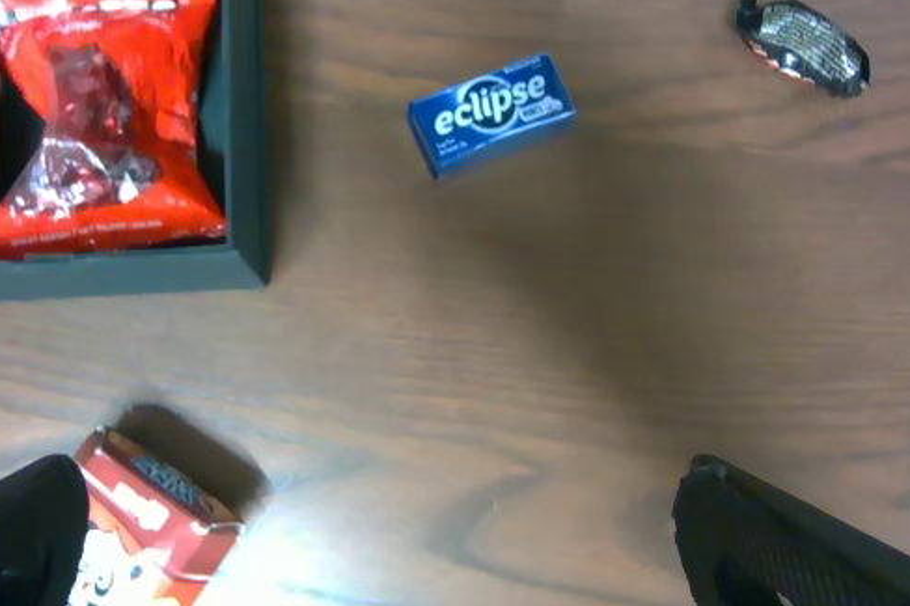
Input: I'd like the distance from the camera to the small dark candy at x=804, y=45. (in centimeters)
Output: ~31.8cm
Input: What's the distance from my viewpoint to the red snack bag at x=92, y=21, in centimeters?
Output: ~27.5cm
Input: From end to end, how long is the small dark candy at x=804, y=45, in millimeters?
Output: ~75mm
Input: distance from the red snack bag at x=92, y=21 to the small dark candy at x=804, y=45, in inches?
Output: ~14.2in
